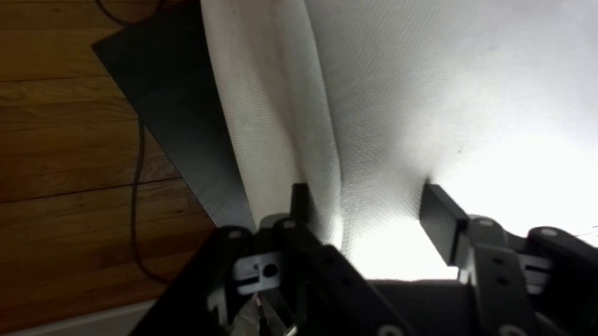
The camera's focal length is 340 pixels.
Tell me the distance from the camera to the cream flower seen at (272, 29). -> cream flower not found
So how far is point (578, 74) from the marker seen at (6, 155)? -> marker not visible
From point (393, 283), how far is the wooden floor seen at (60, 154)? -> 91.6 cm
